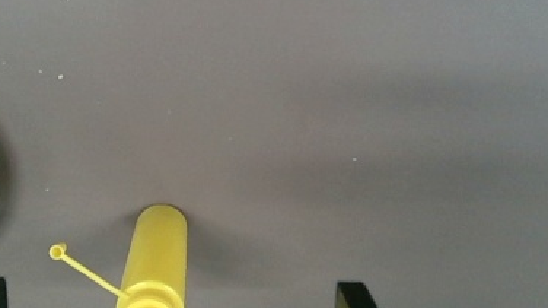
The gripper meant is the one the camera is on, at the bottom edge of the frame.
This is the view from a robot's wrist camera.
Operator: Identify whether the yellow squeeze bottle at 150,294 is left or right of the gripper in the image.
Robot: left
Operator: What's the distance to the yellow squeeze bottle at 150,294 from the camera position? [centimetres] Roughly is fine. Digits only.
Robot: 39
Operator: What vertical jog, in the gripper frame, puts the fingertips in line with the yellow squeeze bottle at 150,294? [centimetres] Roughly is fine. Digits only. Positive means up.
Robot: -11
